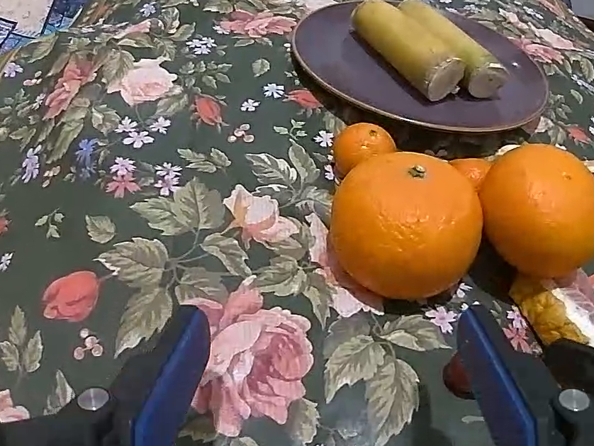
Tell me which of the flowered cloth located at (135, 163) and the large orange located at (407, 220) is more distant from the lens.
The flowered cloth
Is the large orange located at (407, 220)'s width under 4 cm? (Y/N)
N
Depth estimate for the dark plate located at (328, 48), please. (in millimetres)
302 mm
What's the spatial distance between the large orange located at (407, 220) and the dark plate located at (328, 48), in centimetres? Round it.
19 cm
